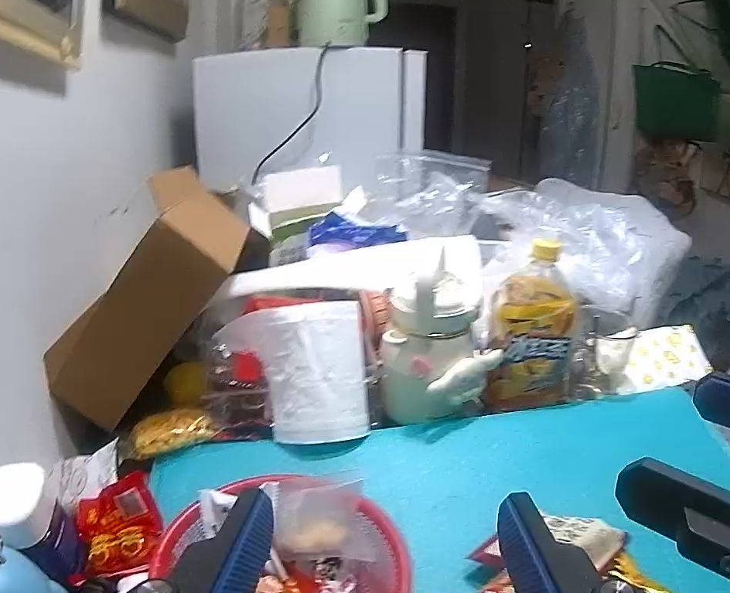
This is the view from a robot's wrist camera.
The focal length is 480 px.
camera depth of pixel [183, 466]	42 cm.
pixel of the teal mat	[461, 473]
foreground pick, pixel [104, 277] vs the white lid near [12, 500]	The white lid near [12, 500].
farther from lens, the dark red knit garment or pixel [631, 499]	Not in the image.
